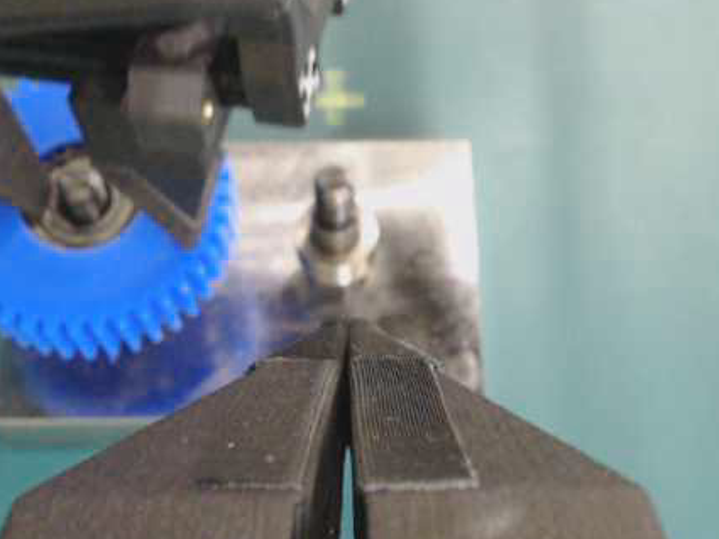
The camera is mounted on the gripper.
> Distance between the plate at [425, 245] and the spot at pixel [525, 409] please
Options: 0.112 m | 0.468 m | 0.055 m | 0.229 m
0.055 m
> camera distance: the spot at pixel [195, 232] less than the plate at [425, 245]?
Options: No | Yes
Yes
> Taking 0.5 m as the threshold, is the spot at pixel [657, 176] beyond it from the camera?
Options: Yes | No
No
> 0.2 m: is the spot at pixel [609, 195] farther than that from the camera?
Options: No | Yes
Yes
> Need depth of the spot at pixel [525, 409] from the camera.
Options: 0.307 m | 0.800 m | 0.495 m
0.307 m
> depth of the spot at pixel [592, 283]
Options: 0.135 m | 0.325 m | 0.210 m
0.325 m
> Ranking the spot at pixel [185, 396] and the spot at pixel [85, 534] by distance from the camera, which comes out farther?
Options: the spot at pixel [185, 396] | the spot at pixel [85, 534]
the spot at pixel [185, 396]
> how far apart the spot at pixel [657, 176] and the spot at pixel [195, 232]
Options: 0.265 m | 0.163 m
0.163 m
